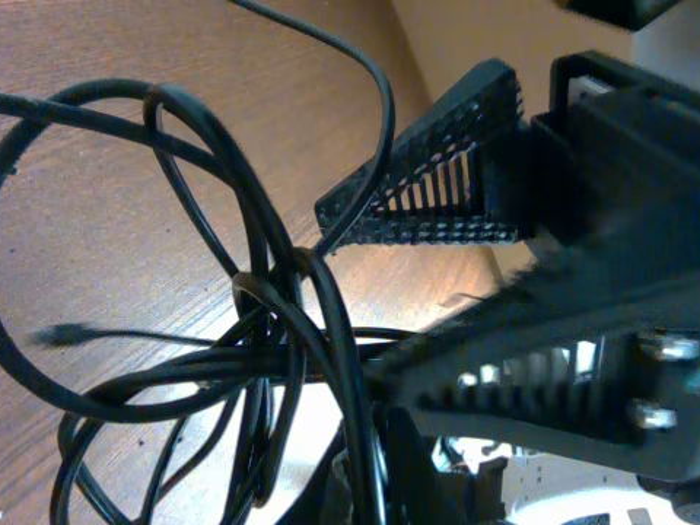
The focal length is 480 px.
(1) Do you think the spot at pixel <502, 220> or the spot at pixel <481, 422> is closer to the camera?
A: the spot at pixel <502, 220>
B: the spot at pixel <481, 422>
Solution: B
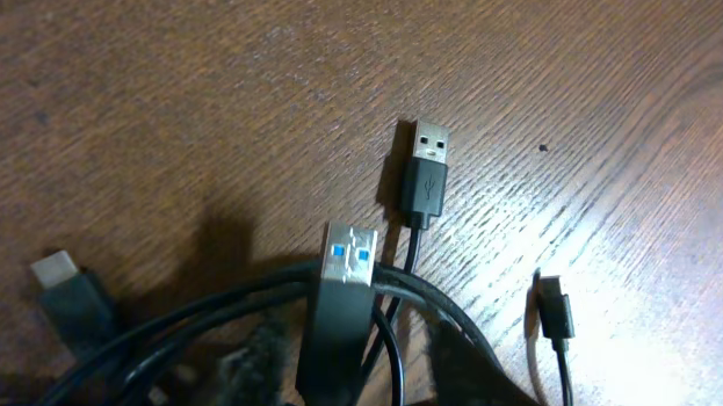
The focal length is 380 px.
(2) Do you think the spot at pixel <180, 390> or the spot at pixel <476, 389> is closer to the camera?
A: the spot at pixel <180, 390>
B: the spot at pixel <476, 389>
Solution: B
